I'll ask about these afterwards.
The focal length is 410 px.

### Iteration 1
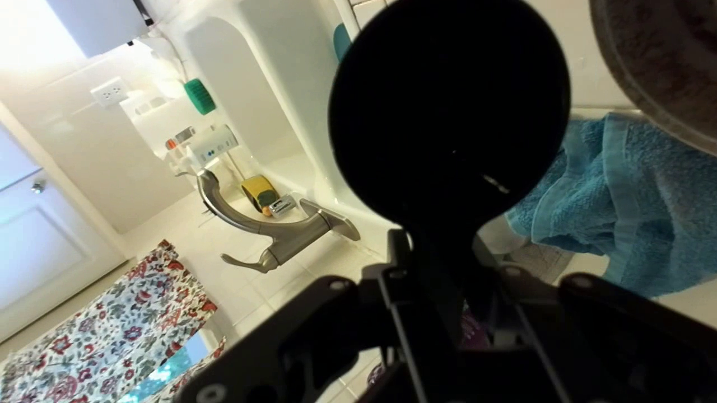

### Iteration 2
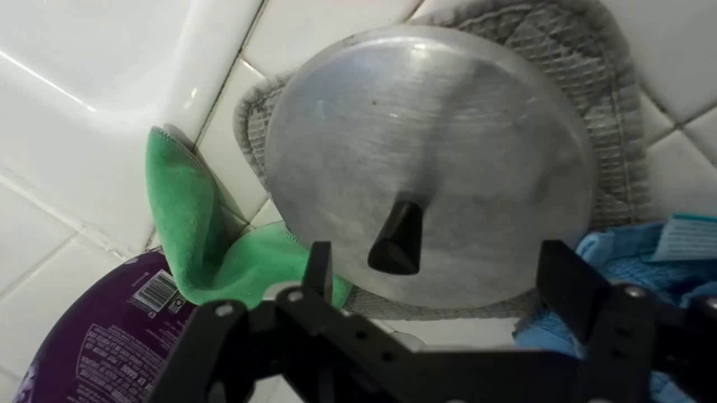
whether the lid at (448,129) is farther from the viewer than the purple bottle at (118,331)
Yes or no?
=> no
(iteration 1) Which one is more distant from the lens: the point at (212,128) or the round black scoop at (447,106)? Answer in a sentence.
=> Of the point at (212,128) and the round black scoop at (447,106), the camera is farther from the point at (212,128).
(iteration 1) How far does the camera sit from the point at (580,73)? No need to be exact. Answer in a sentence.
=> The camera sees the point at (580,73) at a depth of 0.29 m.
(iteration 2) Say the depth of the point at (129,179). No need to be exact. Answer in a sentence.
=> The camera is separated from the point at (129,179) by 0.30 m.
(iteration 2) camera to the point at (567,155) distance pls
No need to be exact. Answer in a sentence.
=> The point at (567,155) appears at a camera distance of 0.16 m.
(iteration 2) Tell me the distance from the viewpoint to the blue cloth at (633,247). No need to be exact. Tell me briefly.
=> The depth of the blue cloth at (633,247) is 0.18 m.
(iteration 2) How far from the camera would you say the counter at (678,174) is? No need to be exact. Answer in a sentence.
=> From where the picture was taken, the counter at (678,174) is about 0.18 m away.
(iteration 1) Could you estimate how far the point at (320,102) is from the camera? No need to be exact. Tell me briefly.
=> The point at (320,102) is at a depth of 0.90 m.
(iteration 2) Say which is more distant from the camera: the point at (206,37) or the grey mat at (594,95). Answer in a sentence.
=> Between the point at (206,37) and the grey mat at (594,95), the greater distance from the camera belongs to the point at (206,37).
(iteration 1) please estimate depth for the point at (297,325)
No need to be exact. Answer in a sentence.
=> The camera is separated from the point at (297,325) by 0.10 m.
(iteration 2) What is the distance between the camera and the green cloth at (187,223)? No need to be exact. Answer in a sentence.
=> Relative to the camera, the green cloth at (187,223) sits at a depth of 0.24 m.
